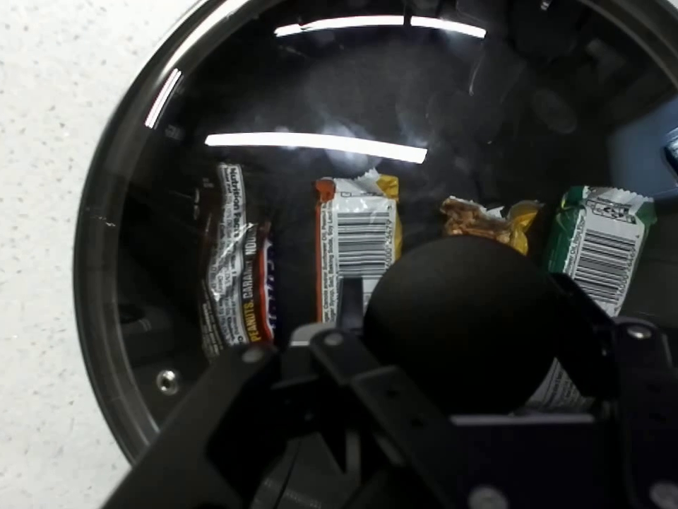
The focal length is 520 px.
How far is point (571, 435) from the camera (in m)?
0.088
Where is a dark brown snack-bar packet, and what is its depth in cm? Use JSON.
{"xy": [237, 315], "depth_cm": 24.5}
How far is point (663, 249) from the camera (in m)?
0.254
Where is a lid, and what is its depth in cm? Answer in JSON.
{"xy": [513, 101], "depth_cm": 25.5}
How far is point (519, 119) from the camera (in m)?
0.257
